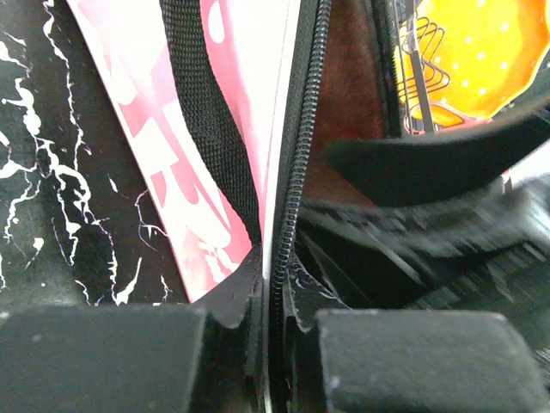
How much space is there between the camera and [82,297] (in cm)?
22.1

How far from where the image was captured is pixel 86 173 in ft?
0.749

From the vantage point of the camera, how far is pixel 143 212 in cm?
25.2

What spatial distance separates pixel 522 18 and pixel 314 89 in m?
0.459

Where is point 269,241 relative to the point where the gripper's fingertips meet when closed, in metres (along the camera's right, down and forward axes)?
(0.000, -0.009, -0.045)

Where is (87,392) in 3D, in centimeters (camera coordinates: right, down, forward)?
(-1.7, 1.6, 2.9)

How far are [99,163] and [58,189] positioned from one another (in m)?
0.032

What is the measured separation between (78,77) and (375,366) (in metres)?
0.268

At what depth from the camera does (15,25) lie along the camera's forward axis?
0.208 meters

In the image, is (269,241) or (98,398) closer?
(98,398)

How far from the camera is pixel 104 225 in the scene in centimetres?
23.4

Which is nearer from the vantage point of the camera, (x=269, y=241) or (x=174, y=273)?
(x=269, y=241)

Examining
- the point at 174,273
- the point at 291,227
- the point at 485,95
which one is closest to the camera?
the point at 291,227

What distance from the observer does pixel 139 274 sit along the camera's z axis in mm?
247

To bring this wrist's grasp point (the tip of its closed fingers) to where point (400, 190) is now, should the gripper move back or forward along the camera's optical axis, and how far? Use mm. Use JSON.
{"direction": "forward", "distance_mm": 37}

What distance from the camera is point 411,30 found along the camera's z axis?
14.18 inches

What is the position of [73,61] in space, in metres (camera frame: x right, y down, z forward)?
(-0.140, -0.102, 0.229)

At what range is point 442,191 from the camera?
0.177 m

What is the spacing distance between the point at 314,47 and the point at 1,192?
204 millimetres

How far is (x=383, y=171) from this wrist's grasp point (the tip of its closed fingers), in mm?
81

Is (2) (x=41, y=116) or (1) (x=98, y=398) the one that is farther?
(2) (x=41, y=116)

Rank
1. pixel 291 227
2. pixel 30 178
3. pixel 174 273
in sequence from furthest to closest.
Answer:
pixel 174 273 > pixel 30 178 > pixel 291 227

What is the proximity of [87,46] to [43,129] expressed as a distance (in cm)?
7.0

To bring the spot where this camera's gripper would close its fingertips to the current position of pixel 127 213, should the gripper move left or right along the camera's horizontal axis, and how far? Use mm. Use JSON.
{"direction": "left", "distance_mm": 107}

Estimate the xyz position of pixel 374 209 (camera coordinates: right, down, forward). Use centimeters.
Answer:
(5.7, 0.0, 19.6)

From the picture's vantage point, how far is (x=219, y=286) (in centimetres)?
9.6

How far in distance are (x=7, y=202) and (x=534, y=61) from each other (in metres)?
0.540
